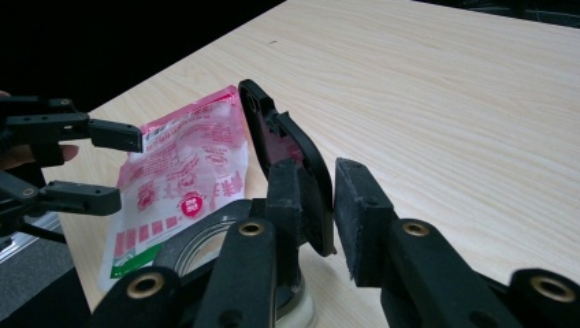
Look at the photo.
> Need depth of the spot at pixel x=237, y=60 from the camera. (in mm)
I'd estimate 477 mm.
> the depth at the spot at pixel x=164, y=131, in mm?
Around 344 mm.
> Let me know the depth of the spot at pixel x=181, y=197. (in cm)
It's roughly 26.8 cm from the lens.
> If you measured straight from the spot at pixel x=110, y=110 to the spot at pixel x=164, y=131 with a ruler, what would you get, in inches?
It comes to 6.8 in.
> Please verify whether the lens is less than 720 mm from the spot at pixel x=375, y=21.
Yep.
